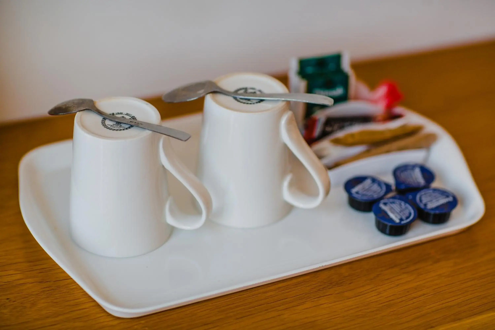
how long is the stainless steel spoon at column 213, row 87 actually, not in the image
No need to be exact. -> 12 centimeters
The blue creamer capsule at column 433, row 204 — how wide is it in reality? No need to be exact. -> 4 centimeters
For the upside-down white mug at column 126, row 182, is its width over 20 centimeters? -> No
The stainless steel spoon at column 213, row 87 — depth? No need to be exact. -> 55 centimeters
